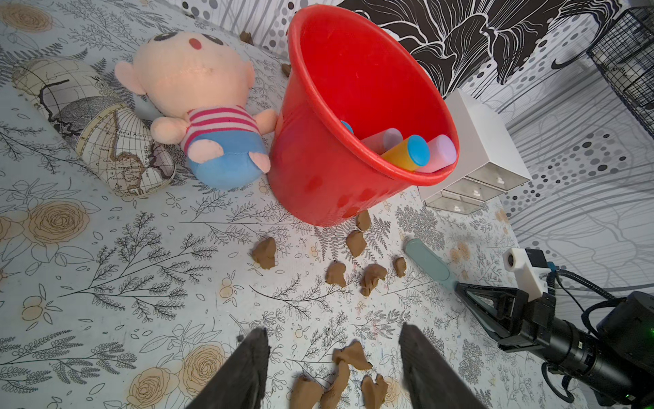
**Question:** sideways offset the globe-print cylinder near (95, 123) vs gripper
Reply in plain English.
**Answer:** Around 22 cm left.

**Question:** Move the end effector until it points at the plush doll near (212, 116) — how far in each direction, sideways and vertical? Reply in plain English.
**Answer:** You'd go 12 cm left and 6 cm up.

**Question:** What is the remaining forward travel for the fingers to reach the teal brush near (428, 264)? Reply in plain English.
**Answer:** Estimated 27 cm.

**Question:** you need to point at the red bucket near (318, 170) - up or down in your camera picture? Reply in plain English.
**Answer:** The gripper should go up.

**Question:** From the hand camera, give the globe-print cylinder near (95, 123)'s vertical offset from the gripper centerline. Reply in plain English.
**Answer:** Move 5 cm up.

**Question:** How far apart sideways are the gripper tips and the teal brush near (428, 264), and in what direction? Reply in plain English.
**Answer:** 18 cm right.

**Question:** left or right for the red bucket near (318, 170)
Reply in plain English.
**Answer:** I'm going with left.

